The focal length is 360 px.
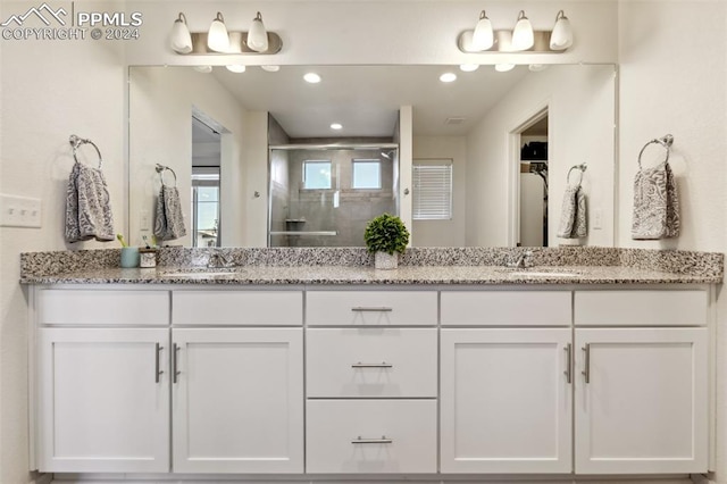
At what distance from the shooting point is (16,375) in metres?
1.35

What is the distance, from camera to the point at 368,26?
1.90 m

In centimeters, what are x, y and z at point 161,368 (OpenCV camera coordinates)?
(-79, 49, 138)

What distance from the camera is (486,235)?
6.30 feet

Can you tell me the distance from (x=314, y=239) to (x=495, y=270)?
94 centimetres

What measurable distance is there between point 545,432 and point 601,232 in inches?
43.2

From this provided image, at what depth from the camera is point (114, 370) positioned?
1388 mm

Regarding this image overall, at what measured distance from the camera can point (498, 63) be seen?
74.2 inches

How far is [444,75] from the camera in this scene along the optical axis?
1902 millimetres

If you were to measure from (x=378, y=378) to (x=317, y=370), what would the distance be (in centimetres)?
24

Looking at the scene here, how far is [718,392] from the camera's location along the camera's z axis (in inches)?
54.5

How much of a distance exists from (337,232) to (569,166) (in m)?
1.30

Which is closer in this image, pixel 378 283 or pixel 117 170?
pixel 378 283

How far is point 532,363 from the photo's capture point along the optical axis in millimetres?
1390

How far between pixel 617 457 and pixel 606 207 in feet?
3.88

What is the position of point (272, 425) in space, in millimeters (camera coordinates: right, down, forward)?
(-359, 720, 1393)

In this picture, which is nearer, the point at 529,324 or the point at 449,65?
the point at 529,324

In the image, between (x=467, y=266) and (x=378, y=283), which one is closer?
(x=378, y=283)

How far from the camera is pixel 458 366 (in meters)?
1.39

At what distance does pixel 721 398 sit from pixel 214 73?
8.91ft

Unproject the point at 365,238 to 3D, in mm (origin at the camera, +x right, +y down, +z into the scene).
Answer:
(9, -20, 1792)
